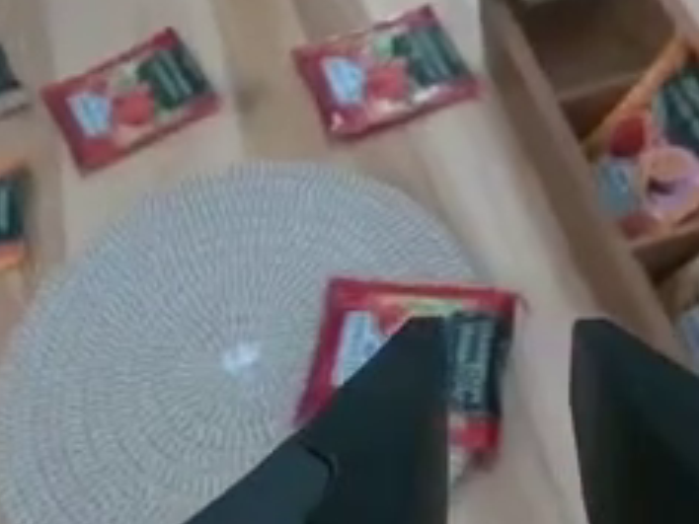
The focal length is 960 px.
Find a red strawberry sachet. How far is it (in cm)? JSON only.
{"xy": [386, 72], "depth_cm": 46.6}
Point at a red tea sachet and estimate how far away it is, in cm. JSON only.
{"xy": [140, 93], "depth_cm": 48.2}
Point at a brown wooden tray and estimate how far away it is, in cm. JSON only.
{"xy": [576, 34], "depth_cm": 45.9}
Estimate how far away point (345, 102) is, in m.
0.457
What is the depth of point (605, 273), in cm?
35.9
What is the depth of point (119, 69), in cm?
49.6
